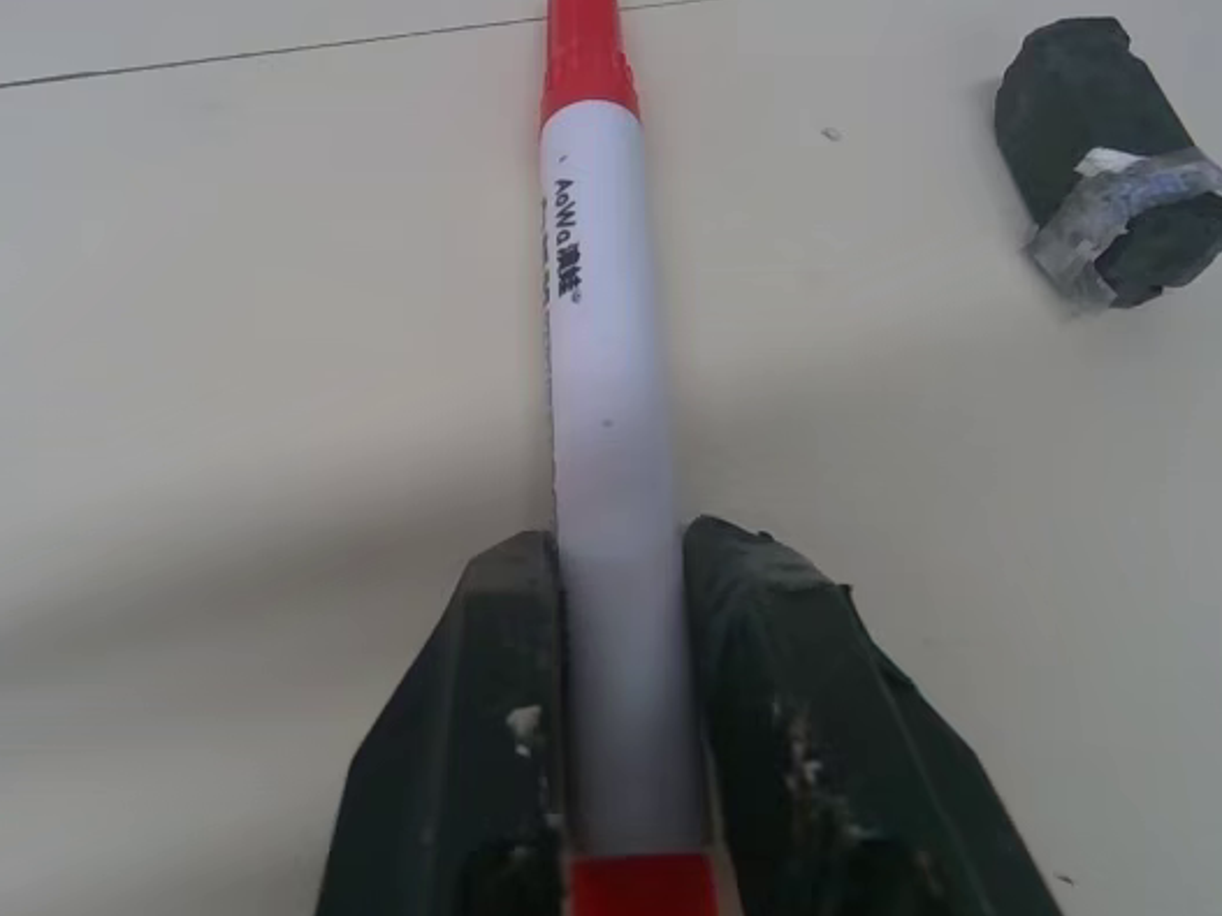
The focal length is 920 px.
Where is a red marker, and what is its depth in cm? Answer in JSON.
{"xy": [641, 873], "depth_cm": 8.5}
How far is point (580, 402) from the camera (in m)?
0.104
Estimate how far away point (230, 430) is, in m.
0.115
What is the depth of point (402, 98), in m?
0.140
